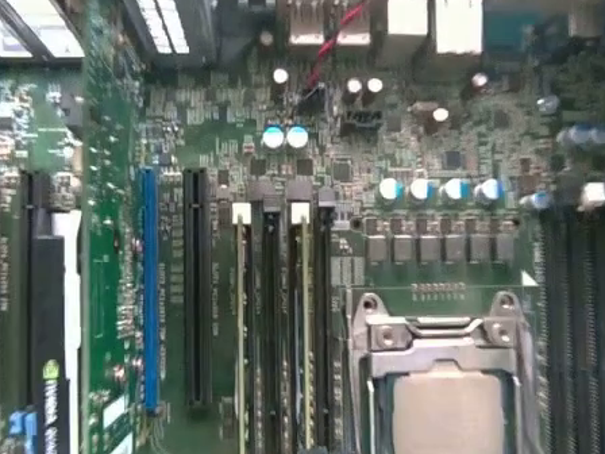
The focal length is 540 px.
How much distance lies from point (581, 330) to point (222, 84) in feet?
0.580

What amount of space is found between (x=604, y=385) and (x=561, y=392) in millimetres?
18

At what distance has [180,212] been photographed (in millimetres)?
211

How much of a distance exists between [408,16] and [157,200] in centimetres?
11.6

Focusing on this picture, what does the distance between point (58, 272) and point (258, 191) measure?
0.090 metres

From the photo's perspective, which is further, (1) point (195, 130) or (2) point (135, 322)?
(1) point (195, 130)

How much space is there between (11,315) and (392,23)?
17.9 cm

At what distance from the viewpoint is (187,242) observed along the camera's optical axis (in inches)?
8.08

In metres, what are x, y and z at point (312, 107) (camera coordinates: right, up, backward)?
(0.004, 0.047, -0.217)

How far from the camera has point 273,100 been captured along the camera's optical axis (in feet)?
0.720

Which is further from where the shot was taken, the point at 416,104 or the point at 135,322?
the point at 416,104

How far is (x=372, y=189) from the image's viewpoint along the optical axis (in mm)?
218

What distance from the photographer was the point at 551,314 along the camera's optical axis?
0.712ft

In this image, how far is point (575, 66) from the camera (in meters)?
0.232

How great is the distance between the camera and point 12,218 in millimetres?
205

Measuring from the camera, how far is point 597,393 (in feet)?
0.699

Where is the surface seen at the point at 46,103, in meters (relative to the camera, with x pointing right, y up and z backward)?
(-0.101, 0.049, -0.213)

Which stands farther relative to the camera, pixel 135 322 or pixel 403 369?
pixel 403 369

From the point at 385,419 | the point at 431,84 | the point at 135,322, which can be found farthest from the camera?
the point at 431,84

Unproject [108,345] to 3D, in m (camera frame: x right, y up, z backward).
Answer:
(-0.056, -0.034, -0.152)

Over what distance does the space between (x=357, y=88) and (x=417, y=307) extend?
3.50 inches

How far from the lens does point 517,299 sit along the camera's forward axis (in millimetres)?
217

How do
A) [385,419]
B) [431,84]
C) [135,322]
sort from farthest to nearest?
1. [431,84]
2. [385,419]
3. [135,322]
